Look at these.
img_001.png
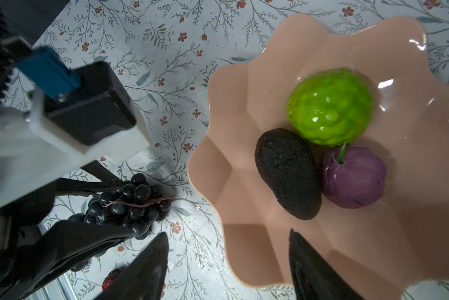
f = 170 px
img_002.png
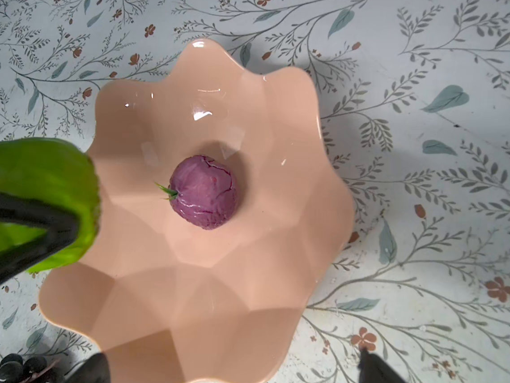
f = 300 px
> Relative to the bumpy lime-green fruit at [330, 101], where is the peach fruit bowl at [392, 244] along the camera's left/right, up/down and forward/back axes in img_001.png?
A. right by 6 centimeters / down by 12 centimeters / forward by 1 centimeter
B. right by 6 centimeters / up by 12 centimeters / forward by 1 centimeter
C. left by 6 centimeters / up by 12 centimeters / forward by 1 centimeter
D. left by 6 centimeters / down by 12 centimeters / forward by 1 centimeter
A
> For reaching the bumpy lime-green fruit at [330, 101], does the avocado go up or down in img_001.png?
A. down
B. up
B
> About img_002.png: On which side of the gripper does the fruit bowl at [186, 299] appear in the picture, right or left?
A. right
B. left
B
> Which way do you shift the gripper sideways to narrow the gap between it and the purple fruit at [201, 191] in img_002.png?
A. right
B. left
B
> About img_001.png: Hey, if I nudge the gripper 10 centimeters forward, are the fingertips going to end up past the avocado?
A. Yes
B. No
A
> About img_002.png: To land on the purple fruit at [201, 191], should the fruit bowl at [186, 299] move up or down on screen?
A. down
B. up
B
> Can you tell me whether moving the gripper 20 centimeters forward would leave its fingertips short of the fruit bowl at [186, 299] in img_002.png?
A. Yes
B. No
B
